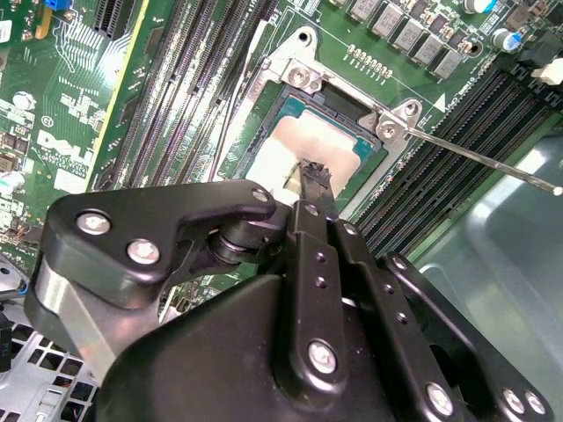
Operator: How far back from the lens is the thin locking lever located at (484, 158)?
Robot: 0.113 m from the camera.
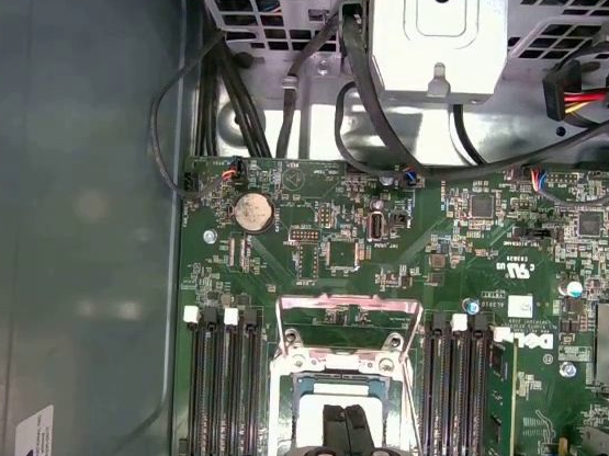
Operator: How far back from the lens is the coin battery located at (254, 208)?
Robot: 0.232 m from the camera.
